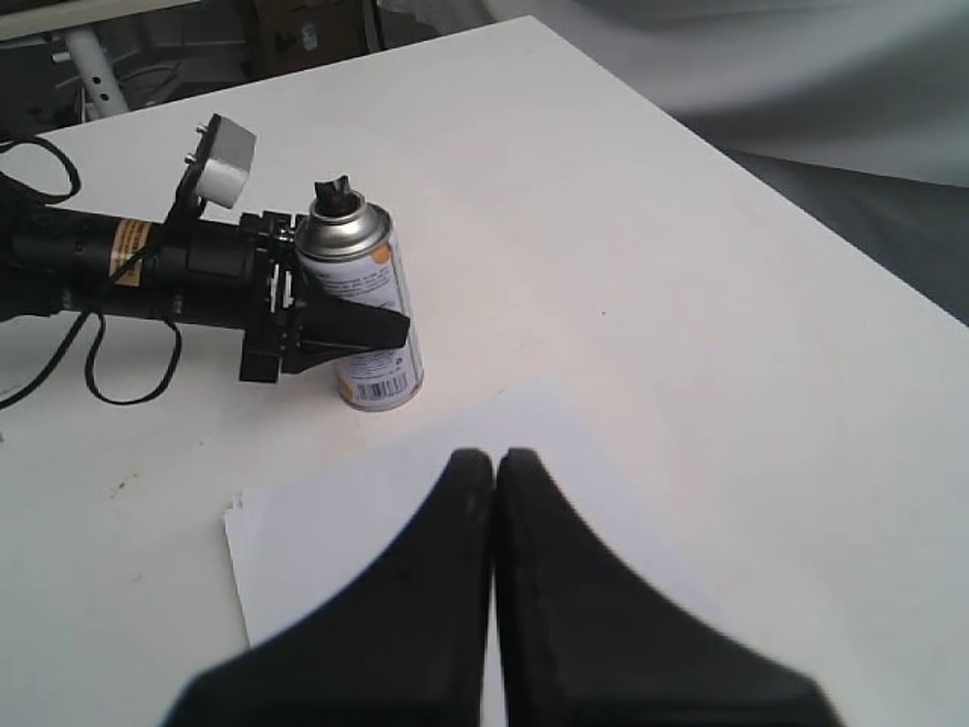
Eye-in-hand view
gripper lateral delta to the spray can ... Left: 0.075m.
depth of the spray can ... 0.425m.
